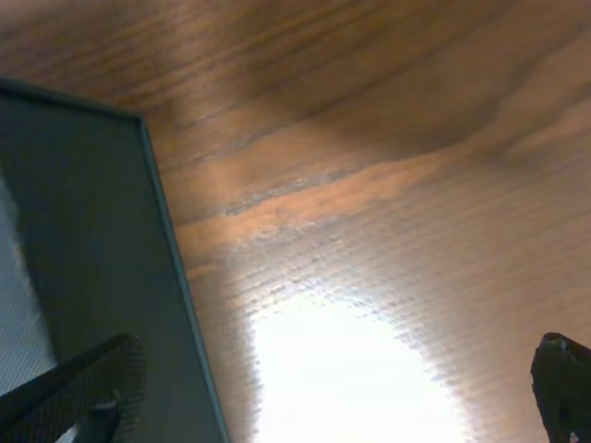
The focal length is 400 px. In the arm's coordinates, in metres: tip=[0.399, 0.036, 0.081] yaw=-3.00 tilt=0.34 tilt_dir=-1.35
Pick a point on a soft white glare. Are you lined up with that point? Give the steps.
Soft white glare: at (350, 389)
Where the gripper would land: (343, 279)
Gap right in the picture ~ 0.003 m
Gap up in the picture ~ -0.055 m
Picture right, in the arm's axes = (cos(yaw), sin(yaw)) = (cos(-3.00), sin(-3.00)) = (-0.990, -0.141)
Picture up, in the arm's axes = (-sin(yaw), cos(yaw)) = (0.141, -0.990)
Move = gap right * picture right + gap up * picture up = 0.003 * (-0.990, -0.141) + (-0.055) * (0.141, -0.990) = (-0.011, 0.054) m
Target = tip + move = (0.399, 0.036) + (-0.011, 0.054) = (0.388, 0.090) m
Length of the move = sqrt((-0.011)**2 + 0.054**2) = 0.055 m
Lined up (within 0.02 m)? 0.055 >= 0.02, so no
